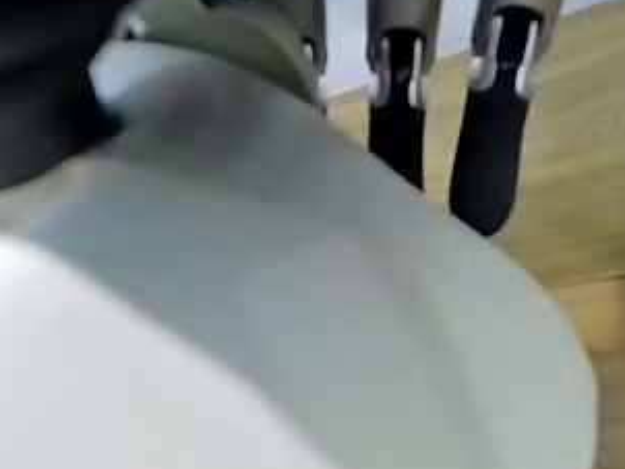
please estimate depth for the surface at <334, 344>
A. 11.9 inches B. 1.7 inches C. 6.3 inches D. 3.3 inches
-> D.
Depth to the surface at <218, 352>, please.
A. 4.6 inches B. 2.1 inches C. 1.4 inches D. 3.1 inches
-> D.
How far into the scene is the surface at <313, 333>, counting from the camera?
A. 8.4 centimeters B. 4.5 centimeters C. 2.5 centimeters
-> A.
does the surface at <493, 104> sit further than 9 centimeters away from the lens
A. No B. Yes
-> B.
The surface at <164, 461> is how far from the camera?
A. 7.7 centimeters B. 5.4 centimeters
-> A.
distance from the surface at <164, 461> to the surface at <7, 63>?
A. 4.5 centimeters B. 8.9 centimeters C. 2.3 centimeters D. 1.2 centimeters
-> A.
